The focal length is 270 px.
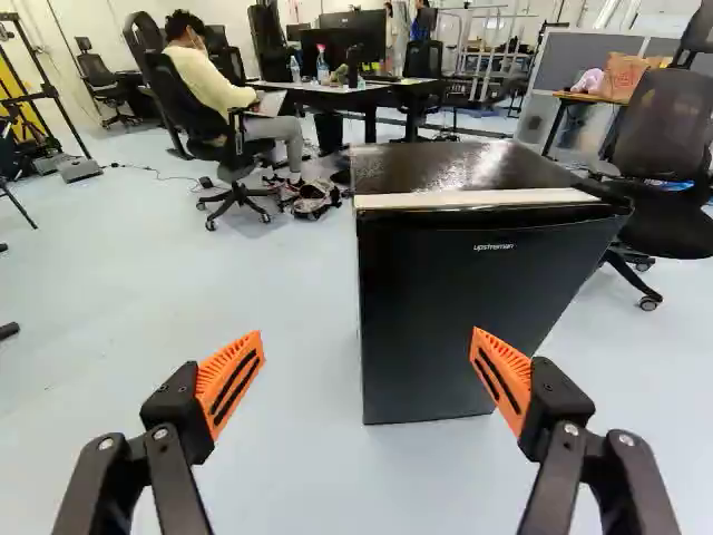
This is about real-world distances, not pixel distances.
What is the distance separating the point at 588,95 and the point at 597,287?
198.1cm

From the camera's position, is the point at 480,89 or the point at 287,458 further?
the point at 480,89

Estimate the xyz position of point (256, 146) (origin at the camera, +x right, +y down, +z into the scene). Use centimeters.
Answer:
(-72.6, -86.2, 173.6)

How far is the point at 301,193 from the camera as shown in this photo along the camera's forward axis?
206.6 cm

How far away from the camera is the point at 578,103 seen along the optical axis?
2471 mm

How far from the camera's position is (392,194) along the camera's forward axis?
46.9cm

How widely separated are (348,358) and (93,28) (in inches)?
260.35

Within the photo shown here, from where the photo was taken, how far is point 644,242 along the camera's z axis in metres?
1.096

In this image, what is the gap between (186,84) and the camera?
1.409 m

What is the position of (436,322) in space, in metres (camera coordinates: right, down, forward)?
(0.150, 0.098, 0.582)

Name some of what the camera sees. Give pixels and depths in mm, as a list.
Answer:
- black office chair (666, 128): 1130 mm
- black fridge (474, 301): 547 mm

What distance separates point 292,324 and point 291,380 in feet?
0.929

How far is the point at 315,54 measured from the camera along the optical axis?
205.9cm

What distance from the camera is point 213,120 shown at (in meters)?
1.535

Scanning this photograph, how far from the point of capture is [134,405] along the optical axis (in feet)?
3.163

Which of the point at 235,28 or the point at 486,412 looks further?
the point at 235,28

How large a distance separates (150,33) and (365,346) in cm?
190.7

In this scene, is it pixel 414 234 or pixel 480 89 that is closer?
pixel 414 234
